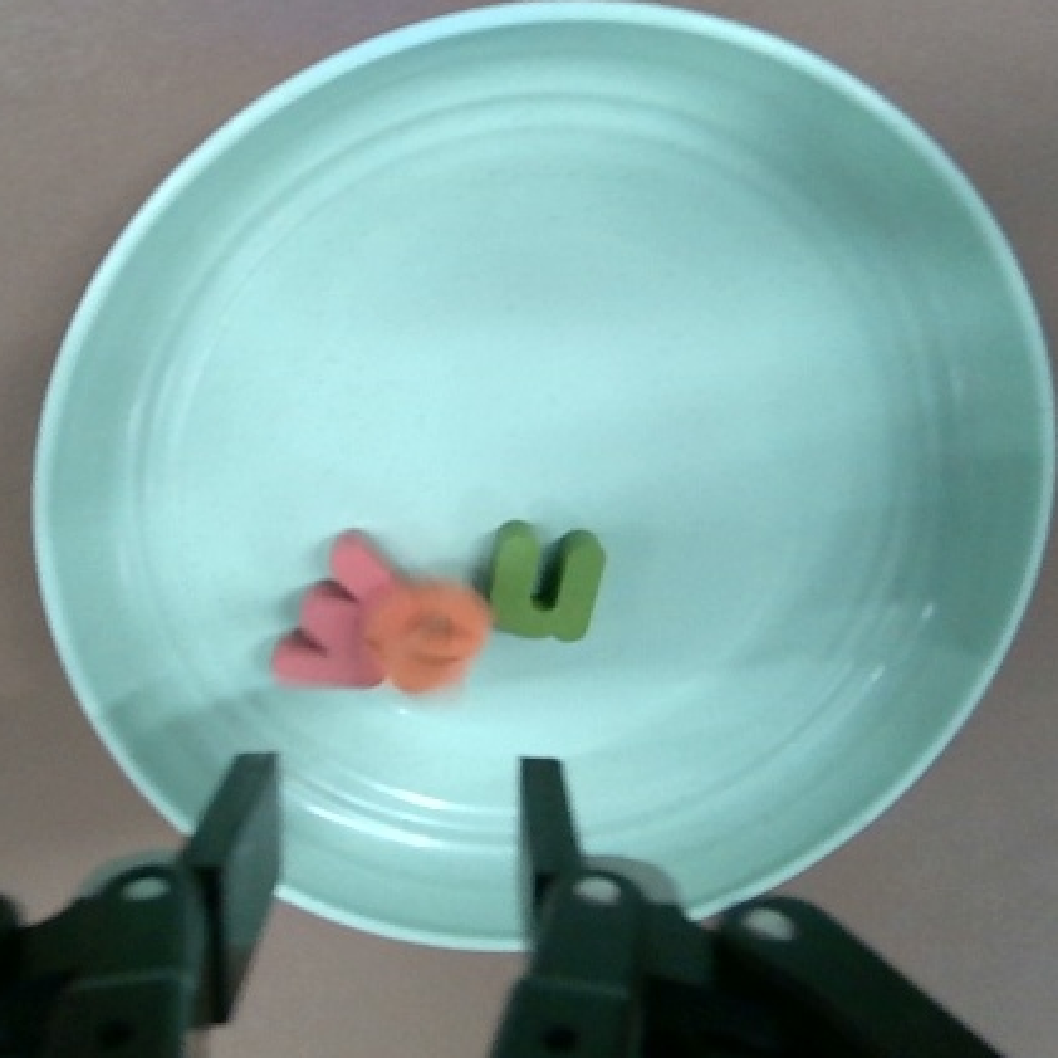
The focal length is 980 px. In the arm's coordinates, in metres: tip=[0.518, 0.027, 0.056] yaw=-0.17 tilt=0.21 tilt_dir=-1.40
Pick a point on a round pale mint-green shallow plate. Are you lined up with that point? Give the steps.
Round pale mint-green shallow plate: at (606, 267)
Where the gripper would land: (397, 670)
Gap right in the image ≈ 0.044 m
Gap up in the image ≈ 0.084 m
Image right, in the arm's axes = (cos(yaw), sin(yaw)) = (cos(-0.17), sin(-0.17)) = (0.986, -0.169)
Image up, in the arm's axes = (-sin(yaw), cos(yaw)) = (0.169, 0.986)
Move = gap right · image right + gap up · image up = 0.044 · (0.986, -0.169) + 0.084 · (0.169, 0.986) = (0.058, 0.075) m
Goal = tip + move = (0.518, 0.027) + (0.058, 0.075) = (0.576, 0.102) m
Distance to move = √(0.058² + 0.075²) = 0.095 m
Lined up (within 0.02 m)? 0.095 ≥ 0.02, so no
